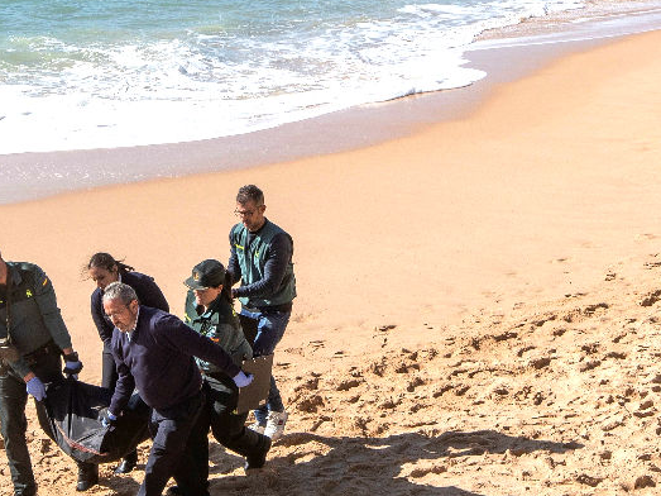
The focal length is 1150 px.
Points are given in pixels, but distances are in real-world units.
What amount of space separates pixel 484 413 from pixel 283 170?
589cm

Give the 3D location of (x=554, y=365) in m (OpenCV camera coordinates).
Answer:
(1.47, 0.77, 7.61)

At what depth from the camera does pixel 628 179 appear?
1145cm

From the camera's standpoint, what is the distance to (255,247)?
6.33 meters

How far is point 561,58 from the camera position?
55.4 feet

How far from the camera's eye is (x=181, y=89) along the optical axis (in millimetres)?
16361

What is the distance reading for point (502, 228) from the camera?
10.4m

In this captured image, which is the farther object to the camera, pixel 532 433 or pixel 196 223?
pixel 196 223

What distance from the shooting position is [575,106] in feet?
46.6

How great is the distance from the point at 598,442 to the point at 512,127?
24.9 feet

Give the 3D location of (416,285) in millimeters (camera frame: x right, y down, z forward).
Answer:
(700, 304, 9413)

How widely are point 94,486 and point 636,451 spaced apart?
117 inches

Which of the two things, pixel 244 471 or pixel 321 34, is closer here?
pixel 244 471

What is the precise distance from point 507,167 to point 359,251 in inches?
103

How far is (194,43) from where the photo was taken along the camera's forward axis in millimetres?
19092

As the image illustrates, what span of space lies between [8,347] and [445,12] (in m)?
16.7

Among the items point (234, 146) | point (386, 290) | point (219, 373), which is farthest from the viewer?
point (234, 146)

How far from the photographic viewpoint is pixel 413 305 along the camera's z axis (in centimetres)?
906

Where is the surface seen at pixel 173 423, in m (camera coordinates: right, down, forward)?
(-0.76, 0.85, 5.58)

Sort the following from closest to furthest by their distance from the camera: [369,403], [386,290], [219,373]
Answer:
[219,373] < [369,403] < [386,290]

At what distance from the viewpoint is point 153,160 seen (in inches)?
510

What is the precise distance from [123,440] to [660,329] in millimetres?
3882

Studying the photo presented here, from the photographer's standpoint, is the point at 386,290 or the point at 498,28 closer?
the point at 386,290
